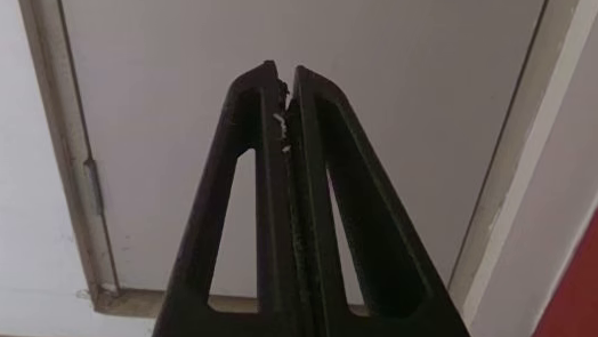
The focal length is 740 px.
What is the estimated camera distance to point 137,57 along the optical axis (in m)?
0.823

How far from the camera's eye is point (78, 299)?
43.89 inches

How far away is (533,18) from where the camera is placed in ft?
2.572

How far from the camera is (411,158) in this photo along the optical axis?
92.8cm

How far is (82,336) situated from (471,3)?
0.800 metres

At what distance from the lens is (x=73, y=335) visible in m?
1.185

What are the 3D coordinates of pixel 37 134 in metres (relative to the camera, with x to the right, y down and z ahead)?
(-0.315, -0.041, 0.866)

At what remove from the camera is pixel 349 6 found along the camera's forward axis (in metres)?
0.772

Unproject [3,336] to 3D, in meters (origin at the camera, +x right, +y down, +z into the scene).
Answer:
(-0.486, 0.275, 1.196)

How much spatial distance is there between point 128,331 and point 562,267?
25.24 inches

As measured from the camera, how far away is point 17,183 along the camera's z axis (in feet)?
3.052

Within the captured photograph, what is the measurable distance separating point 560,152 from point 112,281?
0.665 metres

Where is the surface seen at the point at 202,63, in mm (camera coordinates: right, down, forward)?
(-110, -119, 828)

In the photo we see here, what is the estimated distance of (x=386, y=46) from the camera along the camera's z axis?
808 mm

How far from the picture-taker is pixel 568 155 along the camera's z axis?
2.871 ft

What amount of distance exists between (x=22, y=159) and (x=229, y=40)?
31.3 centimetres

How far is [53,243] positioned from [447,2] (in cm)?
61.7

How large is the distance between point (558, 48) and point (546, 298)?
399mm
